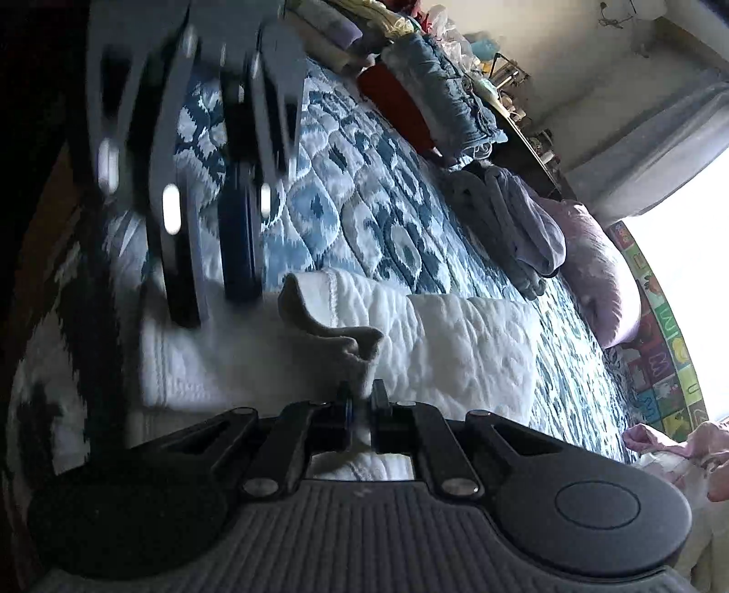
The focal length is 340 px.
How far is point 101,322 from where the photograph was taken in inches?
4.52

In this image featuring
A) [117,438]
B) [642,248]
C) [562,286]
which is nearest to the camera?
[117,438]

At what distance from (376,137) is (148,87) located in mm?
367

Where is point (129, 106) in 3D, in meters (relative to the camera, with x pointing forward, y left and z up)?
(0.070, 0.068, 0.059)

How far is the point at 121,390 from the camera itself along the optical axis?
109 millimetres

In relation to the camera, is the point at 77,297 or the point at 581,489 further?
the point at 77,297

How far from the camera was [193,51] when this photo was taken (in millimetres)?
81

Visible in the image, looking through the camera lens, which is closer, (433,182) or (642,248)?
(433,182)

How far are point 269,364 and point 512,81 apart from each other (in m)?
1.976

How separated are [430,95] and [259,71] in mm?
442

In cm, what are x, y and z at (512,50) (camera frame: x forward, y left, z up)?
(140.8, -89.9, 149.6)

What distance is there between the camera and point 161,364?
0.374 ft

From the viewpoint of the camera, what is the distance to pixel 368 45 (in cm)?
44.7

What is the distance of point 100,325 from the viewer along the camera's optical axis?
11.4cm

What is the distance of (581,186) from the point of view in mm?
1513

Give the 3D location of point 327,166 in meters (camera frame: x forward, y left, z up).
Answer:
(0.278, 0.027, 0.122)

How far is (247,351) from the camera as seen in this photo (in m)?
0.125

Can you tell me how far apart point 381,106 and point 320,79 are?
139mm

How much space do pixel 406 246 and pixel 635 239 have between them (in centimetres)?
175.2

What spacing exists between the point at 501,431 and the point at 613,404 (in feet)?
3.965

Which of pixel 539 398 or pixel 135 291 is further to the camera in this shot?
pixel 539 398

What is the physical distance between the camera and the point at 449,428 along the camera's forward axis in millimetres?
83

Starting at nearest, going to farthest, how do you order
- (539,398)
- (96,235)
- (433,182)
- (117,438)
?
1. (117,438)
2. (96,235)
3. (539,398)
4. (433,182)
